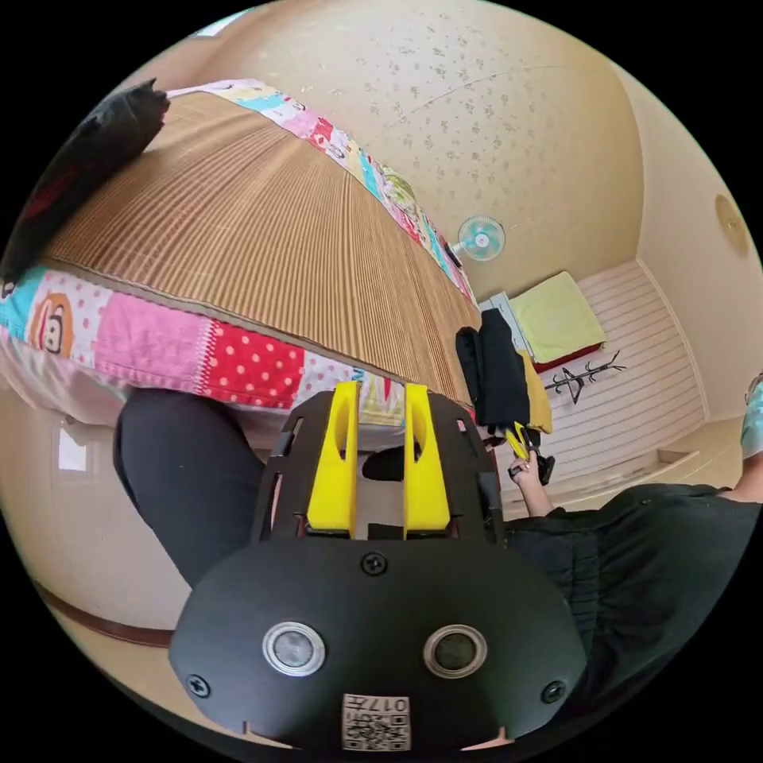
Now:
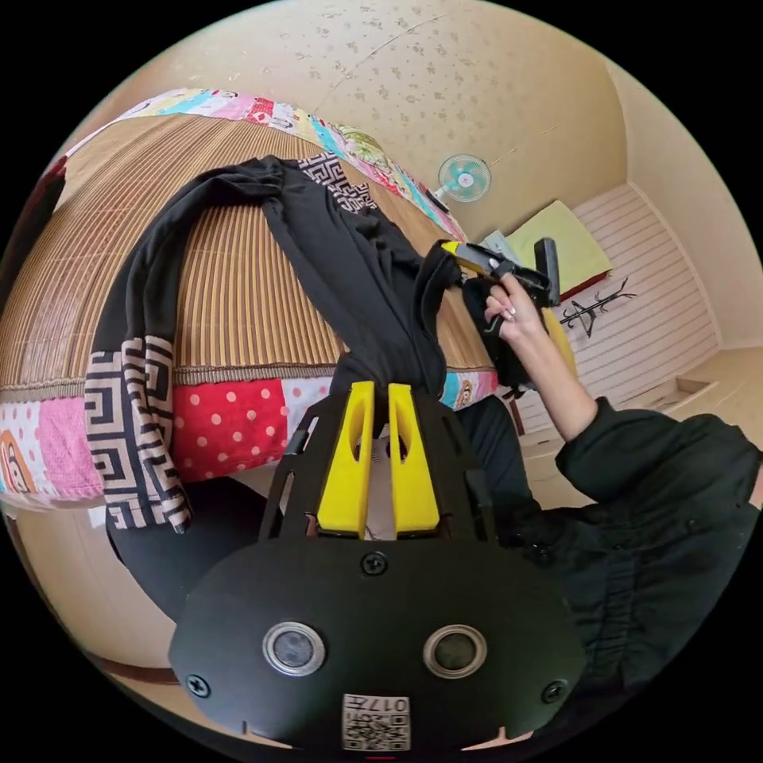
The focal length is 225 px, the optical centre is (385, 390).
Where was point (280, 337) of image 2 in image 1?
[311, 323]
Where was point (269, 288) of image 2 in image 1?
[309, 288]
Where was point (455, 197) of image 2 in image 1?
[470, 254]
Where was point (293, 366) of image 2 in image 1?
[315, 344]
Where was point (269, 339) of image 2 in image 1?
[303, 321]
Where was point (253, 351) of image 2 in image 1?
[292, 325]
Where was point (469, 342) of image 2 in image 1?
[453, 379]
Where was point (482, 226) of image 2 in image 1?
[489, 286]
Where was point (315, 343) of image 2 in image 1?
[333, 334]
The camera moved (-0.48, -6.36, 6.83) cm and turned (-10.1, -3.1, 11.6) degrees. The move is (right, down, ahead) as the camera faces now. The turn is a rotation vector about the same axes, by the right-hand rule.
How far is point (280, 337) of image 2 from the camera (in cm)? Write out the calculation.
In image 1: (311, 323)
Lens distortion: too large to triangulate
Depth by eye ≈ 19.0 cm
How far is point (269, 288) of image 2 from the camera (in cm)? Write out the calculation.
In image 1: (309, 288)
Lens distortion: too large to triangulate
Depth by eye ≈ 19.8 cm
